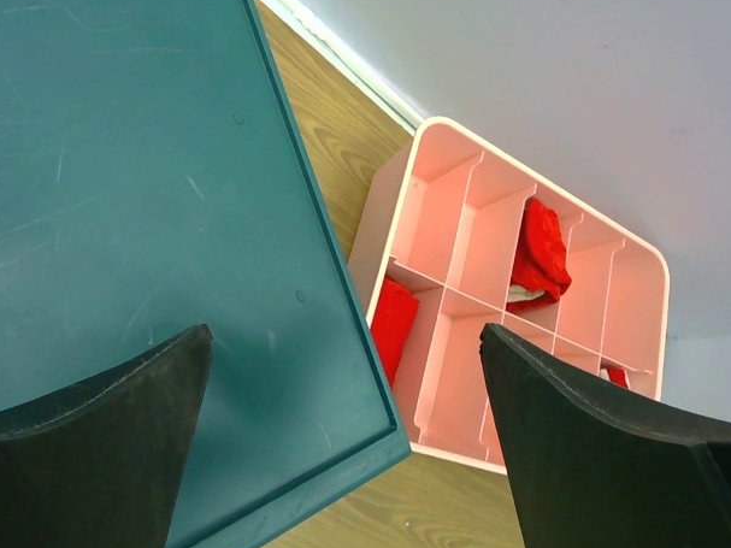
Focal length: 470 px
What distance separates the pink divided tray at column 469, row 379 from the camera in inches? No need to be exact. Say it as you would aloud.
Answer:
Fifteen inches
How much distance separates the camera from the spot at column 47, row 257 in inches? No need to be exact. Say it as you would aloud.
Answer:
Six inches
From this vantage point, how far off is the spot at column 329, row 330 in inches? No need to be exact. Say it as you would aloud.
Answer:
Eight inches
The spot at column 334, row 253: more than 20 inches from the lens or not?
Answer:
No
